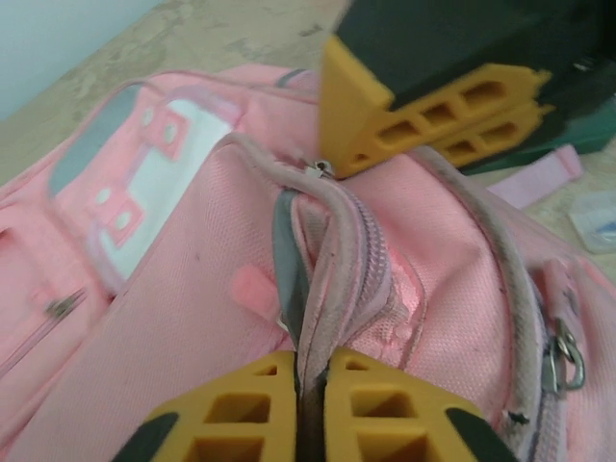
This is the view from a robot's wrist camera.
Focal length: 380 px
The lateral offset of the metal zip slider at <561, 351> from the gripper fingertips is 6.3 centimetres right.
